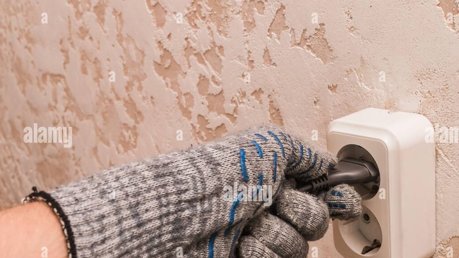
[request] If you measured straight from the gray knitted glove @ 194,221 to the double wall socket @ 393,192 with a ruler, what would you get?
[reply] I'd say 0.140 meters.
